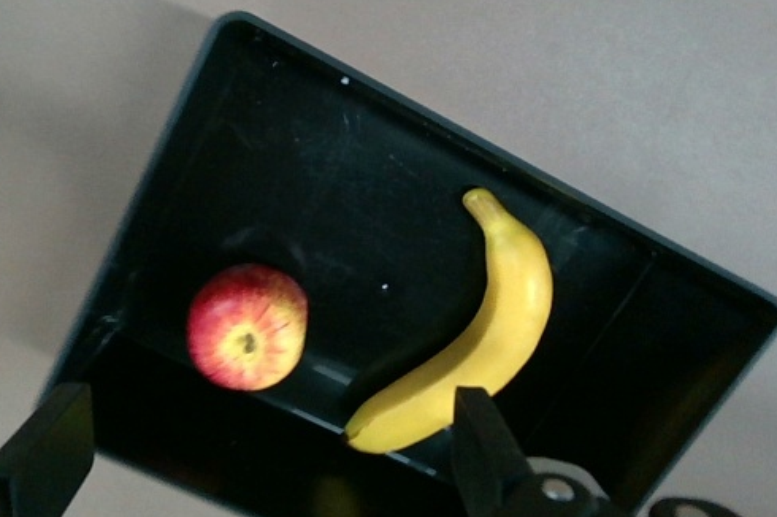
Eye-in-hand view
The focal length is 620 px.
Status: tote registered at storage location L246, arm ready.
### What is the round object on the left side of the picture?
It is a red and yellow apple.

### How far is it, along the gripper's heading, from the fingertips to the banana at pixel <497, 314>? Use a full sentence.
Looking down the gripper's axis, the fingertips are behind the banana at pixel <497, 314> by 0.208 m.

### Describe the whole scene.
A dark rectangular tray sits at an angle on a pale surface, with a red and yellow apple and a yellow banana inside it. Dark gripper fingers reach in from the bottom of the picture.

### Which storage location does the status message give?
Location L246.

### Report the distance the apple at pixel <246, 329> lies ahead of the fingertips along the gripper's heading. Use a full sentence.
Looking down the gripper's axis, the fingertips are behind the apple at pixel <246, 329> by 0.180 m.

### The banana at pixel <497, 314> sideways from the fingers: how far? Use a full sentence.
The sideways correction needed to align the end effector with the banana at pixel <497, 314> is 0.123 m right.

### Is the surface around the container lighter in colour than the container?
Yes, it is lighter.

